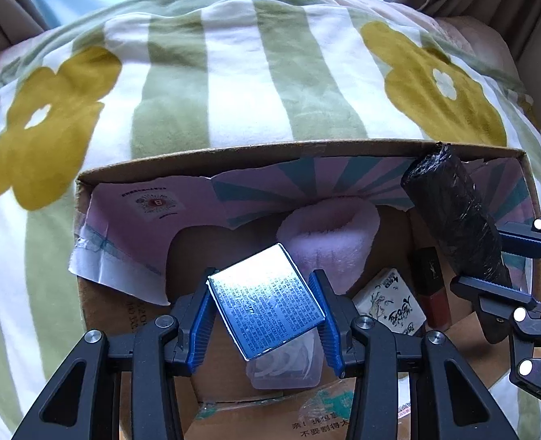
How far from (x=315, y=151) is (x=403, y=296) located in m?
0.137

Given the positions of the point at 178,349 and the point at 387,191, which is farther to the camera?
the point at 387,191

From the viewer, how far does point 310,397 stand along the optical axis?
0.513 feet

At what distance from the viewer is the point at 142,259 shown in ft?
0.482

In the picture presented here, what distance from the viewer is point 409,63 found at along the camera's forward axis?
0.902 feet

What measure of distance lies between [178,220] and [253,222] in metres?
0.059

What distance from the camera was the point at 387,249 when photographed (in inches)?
7.89

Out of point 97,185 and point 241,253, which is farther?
point 241,253

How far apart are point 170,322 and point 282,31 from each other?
0.343 m

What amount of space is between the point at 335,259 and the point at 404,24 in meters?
0.516

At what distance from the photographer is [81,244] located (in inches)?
3.62

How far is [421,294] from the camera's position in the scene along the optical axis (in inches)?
7.44

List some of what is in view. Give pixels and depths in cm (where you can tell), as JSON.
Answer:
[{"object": "dark red tube", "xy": [432, 288], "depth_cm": 18.2}, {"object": "cardboard box", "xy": [346, 149], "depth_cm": 11.3}, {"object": "flat blue packet", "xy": [267, 302], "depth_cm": 9.2}, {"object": "clear plastic case", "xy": [286, 369]}, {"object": "small white printed carton", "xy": [391, 309], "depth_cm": 16.6}]

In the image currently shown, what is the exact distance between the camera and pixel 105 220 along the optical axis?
11.1 centimetres

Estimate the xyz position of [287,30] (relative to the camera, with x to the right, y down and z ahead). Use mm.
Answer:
(25, -252, 263)

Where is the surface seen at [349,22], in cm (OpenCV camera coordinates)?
(12.7, -31.2, 28.9)

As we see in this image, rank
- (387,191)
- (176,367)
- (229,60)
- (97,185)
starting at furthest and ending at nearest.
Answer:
(229,60) > (387,191) > (97,185) > (176,367)

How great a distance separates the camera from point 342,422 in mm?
119
